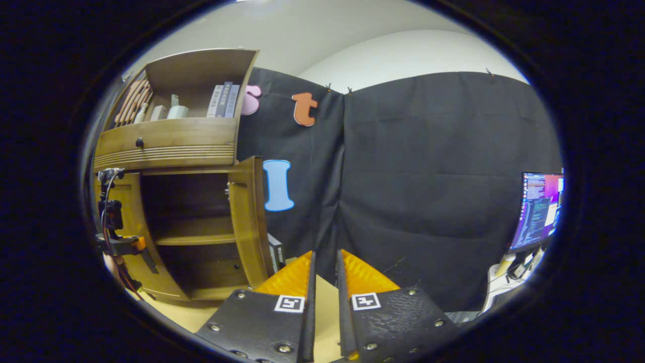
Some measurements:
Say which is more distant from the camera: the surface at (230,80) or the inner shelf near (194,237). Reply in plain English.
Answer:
The surface at (230,80) is deeper.
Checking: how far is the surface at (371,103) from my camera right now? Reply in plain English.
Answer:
92.2 centimeters, roughly.
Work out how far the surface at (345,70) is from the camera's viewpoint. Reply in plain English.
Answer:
Somewhere near 141.3 centimeters.
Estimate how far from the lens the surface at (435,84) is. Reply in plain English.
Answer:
Looks like 56.2 centimeters.
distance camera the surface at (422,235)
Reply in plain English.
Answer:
Somewhere near 65.0 centimeters.
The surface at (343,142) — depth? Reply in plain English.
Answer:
Maybe 110.7 centimeters.
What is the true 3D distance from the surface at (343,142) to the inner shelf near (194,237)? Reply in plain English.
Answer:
It comes to 106.1 centimeters.
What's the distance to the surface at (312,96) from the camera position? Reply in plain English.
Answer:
Roughly 100.6 centimeters.
